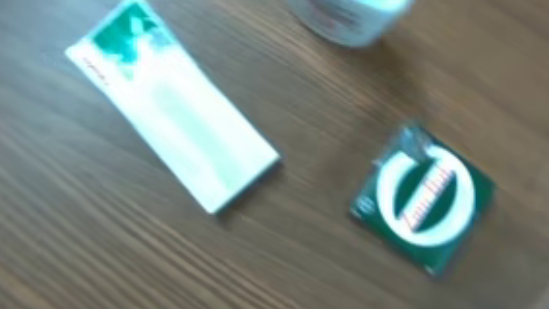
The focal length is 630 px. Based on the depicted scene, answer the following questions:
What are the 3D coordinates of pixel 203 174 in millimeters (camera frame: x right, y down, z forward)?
(-39, 11, 348)

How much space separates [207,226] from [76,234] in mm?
77

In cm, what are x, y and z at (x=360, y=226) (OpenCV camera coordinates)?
(5.2, 4.4, 37.8)

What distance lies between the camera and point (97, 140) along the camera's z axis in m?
0.37

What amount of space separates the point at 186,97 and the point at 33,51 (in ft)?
0.33

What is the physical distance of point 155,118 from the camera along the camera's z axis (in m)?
0.35

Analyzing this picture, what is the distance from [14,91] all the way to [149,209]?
0.10 m

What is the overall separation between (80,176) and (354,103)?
16.9 cm

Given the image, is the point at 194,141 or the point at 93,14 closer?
the point at 194,141

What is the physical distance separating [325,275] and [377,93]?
0.375 feet

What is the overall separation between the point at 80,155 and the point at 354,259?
0.572 ft

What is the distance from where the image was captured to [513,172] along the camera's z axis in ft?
1.26

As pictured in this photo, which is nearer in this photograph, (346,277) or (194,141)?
(194,141)

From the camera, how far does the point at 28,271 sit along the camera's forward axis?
0.37 m

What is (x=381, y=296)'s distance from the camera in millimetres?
377

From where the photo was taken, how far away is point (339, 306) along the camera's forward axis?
375 millimetres

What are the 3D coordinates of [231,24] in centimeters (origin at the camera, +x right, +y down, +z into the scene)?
(-2.6, -7.8, 37.9)

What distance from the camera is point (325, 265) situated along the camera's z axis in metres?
0.38

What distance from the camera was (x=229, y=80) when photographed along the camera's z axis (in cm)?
37.8

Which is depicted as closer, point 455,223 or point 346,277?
point 455,223

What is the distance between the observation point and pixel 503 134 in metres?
0.38
